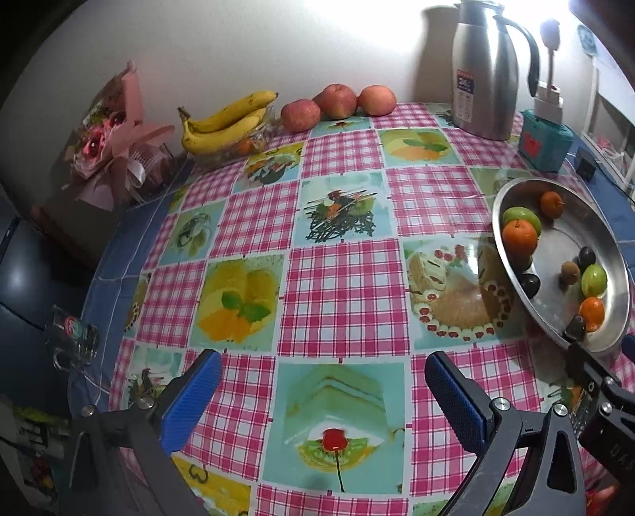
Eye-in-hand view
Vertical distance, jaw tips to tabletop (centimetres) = 8.9
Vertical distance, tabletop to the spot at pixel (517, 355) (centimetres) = 0.0
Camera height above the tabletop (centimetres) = 21.6
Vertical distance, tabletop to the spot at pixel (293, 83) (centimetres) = 8.7
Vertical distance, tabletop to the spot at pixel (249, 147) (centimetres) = 1.8
